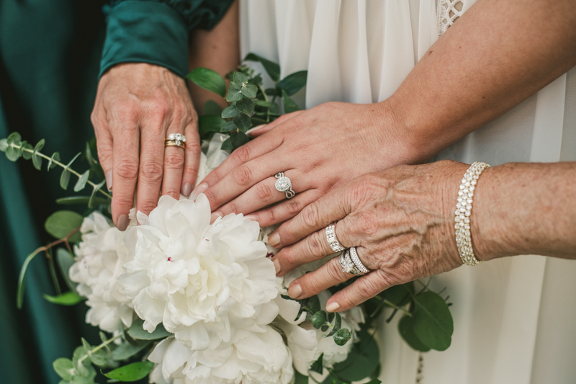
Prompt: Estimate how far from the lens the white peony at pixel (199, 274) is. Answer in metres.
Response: Around 0.274 metres.

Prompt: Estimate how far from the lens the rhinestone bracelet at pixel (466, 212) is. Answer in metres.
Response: Around 0.283 metres.

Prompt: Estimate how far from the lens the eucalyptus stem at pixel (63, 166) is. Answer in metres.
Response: Around 0.356 metres.

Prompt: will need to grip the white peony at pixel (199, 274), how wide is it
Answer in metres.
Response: I'd say 0.105 metres.

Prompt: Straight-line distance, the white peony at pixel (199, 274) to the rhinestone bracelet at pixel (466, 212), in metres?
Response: ~0.172 metres

